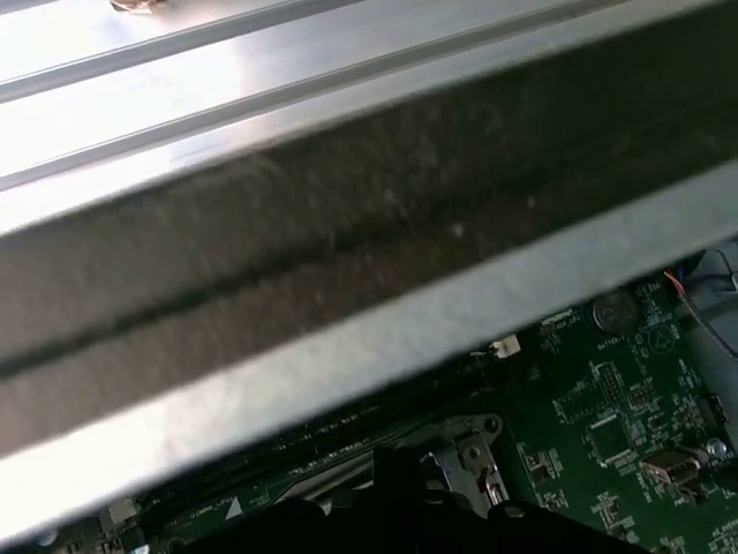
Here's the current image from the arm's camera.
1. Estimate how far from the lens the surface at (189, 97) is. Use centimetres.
Roughly 21 centimetres from the viewpoint.
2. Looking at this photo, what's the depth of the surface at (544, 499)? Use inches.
Roughly 7 inches from the viewpoint.
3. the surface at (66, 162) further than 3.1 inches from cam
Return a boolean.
True
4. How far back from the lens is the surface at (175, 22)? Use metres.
About 0.21 metres from the camera.
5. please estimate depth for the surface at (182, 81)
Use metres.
It's roughly 0.21 metres from the lens.
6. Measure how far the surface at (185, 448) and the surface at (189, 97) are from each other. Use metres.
Roughly 0.21 metres.
